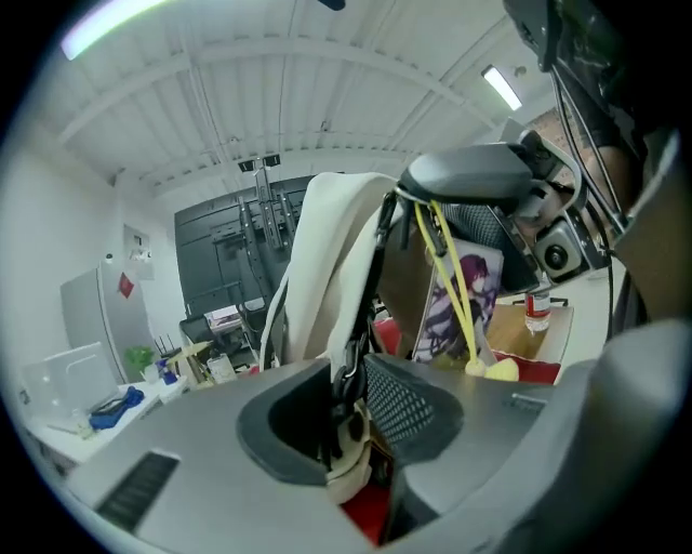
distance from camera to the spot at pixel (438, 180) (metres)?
0.076
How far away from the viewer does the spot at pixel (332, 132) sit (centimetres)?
212.2
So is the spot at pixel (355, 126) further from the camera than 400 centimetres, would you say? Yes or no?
No.
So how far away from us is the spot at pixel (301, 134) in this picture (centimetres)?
197.6
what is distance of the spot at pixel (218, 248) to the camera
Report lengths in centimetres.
85.8
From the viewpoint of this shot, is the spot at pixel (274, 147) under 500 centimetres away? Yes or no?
Yes.
